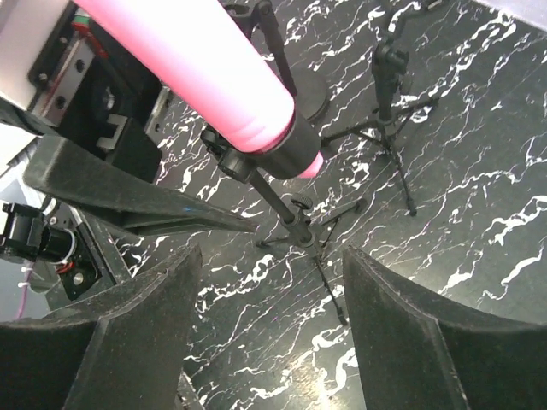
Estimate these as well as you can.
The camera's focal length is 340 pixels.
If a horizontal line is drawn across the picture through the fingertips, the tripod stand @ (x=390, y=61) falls above it.
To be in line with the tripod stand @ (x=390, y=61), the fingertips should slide 10.8 cm to the right.
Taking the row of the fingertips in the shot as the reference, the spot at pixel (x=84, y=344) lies below it.
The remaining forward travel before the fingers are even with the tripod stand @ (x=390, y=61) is 22.1 cm.
